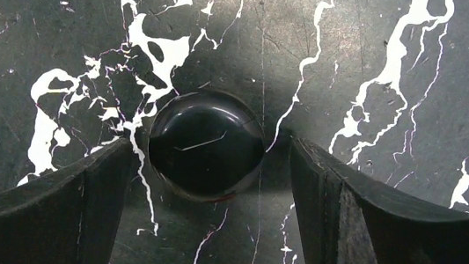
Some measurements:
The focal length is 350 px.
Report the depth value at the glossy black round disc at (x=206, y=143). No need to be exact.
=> 14 centimeters
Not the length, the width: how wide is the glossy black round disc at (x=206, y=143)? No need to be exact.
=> 5 centimeters
